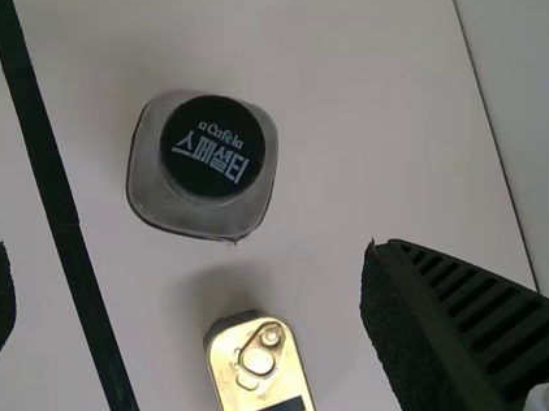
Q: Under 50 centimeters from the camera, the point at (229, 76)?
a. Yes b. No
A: a.
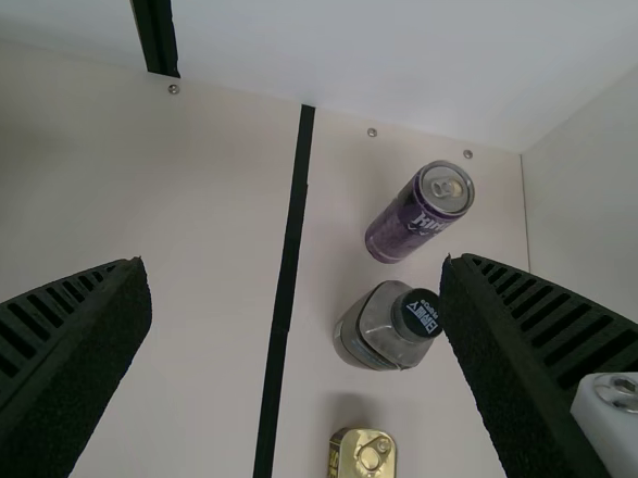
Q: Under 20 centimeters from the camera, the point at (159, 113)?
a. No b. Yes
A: a.
